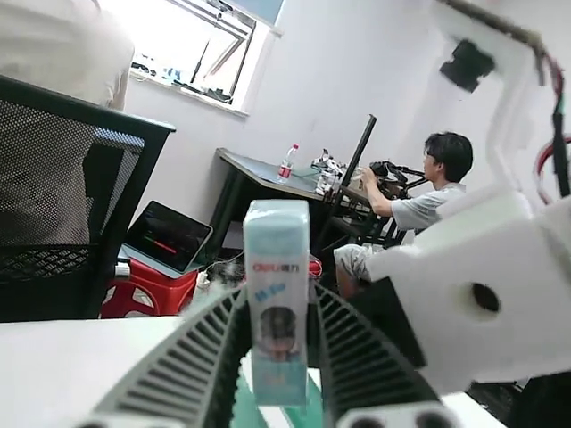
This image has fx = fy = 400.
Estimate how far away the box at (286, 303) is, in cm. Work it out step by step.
True size ≈ 1.7 cm
Edge pixels: (249, 303), (307, 303)
Apparent size = 307 − 249 = 58 px
Distance from the camera = focal length × true size ÷ apparent size = 400 × 1.7 ÷ 58 = 11.7 cm
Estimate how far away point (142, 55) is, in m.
1.925
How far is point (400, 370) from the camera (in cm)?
9.3
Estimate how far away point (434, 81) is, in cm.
269.9
